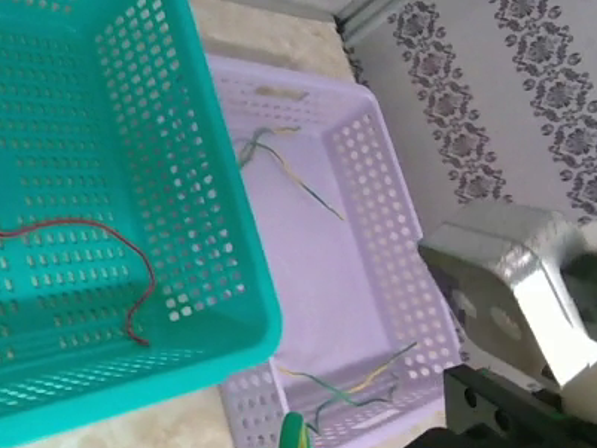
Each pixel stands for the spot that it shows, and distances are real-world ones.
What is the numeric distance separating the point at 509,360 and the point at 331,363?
42.9 centimetres

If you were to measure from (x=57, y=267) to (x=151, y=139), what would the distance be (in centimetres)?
12.4

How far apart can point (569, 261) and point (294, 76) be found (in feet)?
1.512

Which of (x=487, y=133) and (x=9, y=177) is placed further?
(x=487, y=133)

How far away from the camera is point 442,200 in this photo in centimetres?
81.7

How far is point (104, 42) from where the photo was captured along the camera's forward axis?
0.495 m

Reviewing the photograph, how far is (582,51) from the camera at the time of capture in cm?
68.6

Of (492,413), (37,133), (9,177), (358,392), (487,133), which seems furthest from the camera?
(487,133)

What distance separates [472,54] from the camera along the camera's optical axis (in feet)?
2.539

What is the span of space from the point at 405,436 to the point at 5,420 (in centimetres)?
44.9

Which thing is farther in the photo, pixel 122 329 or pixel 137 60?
pixel 137 60

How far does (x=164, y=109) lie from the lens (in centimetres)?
45.7

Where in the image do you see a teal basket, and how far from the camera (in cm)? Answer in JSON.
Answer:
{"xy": [9, 341], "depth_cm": 37.4}

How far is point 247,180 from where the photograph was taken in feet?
1.917

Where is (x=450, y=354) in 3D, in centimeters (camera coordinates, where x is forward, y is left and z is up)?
(59.5, -15.5, -13.4)

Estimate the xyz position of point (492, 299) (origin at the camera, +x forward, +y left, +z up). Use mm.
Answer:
(145, -48, -19)

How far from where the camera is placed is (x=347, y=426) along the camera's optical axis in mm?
484

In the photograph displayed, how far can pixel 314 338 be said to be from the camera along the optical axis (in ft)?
1.869
